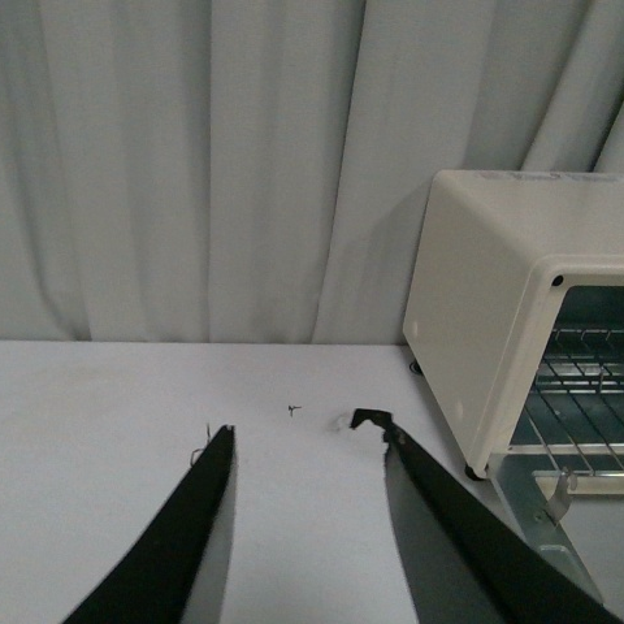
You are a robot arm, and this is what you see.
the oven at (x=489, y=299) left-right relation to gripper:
right
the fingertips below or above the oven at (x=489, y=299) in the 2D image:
below
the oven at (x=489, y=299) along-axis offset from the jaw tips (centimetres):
25
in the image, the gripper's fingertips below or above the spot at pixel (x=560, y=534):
above
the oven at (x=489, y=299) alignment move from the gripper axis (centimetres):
right by 16, then down by 10
